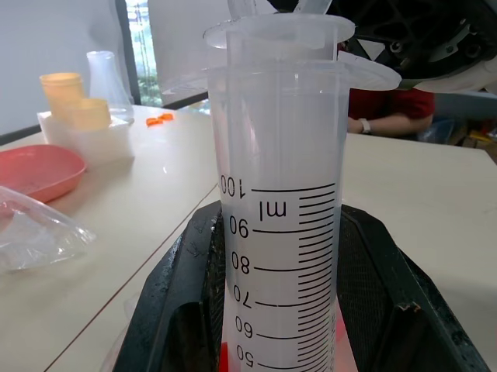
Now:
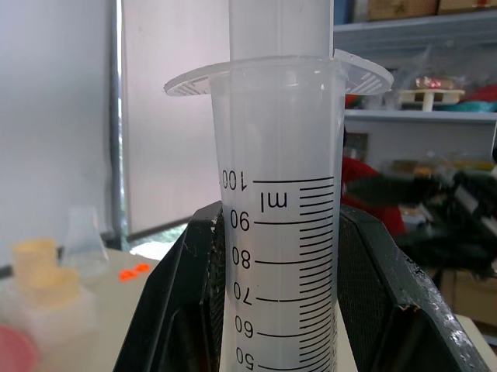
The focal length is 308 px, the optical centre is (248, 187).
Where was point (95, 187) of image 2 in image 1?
[107, 50]
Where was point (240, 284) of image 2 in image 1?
moved
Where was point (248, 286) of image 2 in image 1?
moved
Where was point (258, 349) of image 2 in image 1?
moved
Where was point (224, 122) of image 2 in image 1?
moved
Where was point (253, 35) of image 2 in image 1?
moved
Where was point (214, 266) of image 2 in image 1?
on the gripper
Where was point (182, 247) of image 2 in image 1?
on the gripper
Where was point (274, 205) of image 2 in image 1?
moved
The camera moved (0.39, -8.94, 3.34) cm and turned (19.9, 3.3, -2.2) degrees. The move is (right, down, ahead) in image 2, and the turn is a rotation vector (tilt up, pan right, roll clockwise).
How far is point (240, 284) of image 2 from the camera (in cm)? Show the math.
Same point in image 1: it moved, so can't triangulate
Depth by eye ~ 8.7 cm
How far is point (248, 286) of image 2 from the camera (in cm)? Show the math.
Same point in image 1: it moved, so can't triangulate
Depth by eye ~ 8.6 cm
